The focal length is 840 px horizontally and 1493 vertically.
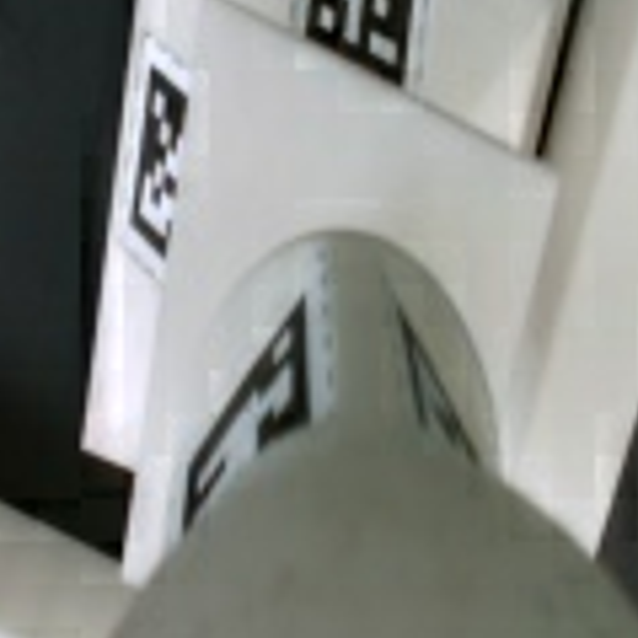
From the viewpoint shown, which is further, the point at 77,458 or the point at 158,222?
the point at 77,458

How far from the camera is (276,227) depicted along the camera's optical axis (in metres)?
0.135

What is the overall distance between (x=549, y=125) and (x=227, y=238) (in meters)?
0.089

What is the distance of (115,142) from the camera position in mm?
188

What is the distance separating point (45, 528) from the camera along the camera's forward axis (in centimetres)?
20.0

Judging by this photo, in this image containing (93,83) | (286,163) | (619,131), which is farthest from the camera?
(93,83)

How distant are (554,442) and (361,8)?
63 millimetres

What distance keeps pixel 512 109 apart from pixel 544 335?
0.027 meters

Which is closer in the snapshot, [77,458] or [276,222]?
[276,222]

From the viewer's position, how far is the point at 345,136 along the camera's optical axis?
13.3 centimetres

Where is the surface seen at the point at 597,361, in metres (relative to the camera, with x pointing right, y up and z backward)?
(0.056, -0.005, -0.171)

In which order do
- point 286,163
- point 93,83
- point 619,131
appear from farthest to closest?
1. point 93,83
2. point 619,131
3. point 286,163

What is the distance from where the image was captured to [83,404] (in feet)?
0.653

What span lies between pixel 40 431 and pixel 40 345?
0.012 metres

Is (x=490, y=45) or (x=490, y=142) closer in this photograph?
(x=490, y=142)

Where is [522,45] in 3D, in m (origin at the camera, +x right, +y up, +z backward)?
(0.039, 0.030, -0.167)

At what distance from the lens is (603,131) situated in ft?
0.545

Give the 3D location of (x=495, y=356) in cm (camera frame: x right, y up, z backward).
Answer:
(2.9, -0.4, -13.9)

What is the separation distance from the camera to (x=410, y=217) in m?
0.135

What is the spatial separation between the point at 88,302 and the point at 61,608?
0.130 feet

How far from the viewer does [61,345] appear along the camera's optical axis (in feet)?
0.644

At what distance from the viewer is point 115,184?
190 mm

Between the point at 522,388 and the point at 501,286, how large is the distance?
0.046 metres
